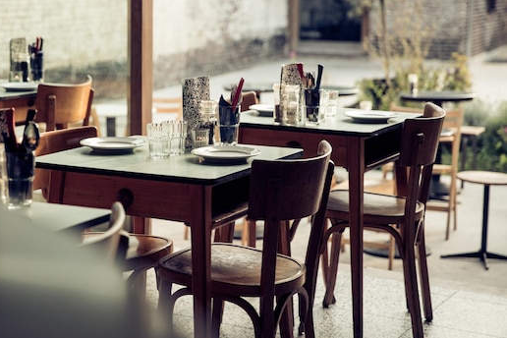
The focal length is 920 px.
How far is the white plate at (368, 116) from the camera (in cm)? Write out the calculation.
Edges: (344, 113), (397, 116)
Real size ≈ 22.7 cm
Size in the image = sqrt((397 - 344)^2 + (116 - 113)^2) = 53 px
Distance = focal length * real size / size in the image = 920 * 22.7 / 53 = 394.0 cm
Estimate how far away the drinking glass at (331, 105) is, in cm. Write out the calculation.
Edges: (331, 89), (332, 117)
Real size ≈ 12.3 cm
Size in the image = sqrt((332 - 331)^2 + (117 - 89)^2) = 28 px
Distance = focal length * real size / size in the image = 920 * 12.3 / 28 = 404.1 cm
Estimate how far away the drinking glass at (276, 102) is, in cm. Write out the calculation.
Edges: (276, 83), (276, 122)
Real size ≈ 16.4 cm
Size in the image = 122 - 83 = 39 px
Distance = focal length * real size / size in the image = 920 * 16.4 / 39 = 386.9 cm
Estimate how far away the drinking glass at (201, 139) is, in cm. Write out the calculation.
Edges: (198, 127), (198, 148)
Real size ≈ 7.4 cm
Size in the image = 148 - 127 = 21 px
Distance = focal length * real size / size in the image = 920 * 7.4 / 21 = 324.2 cm
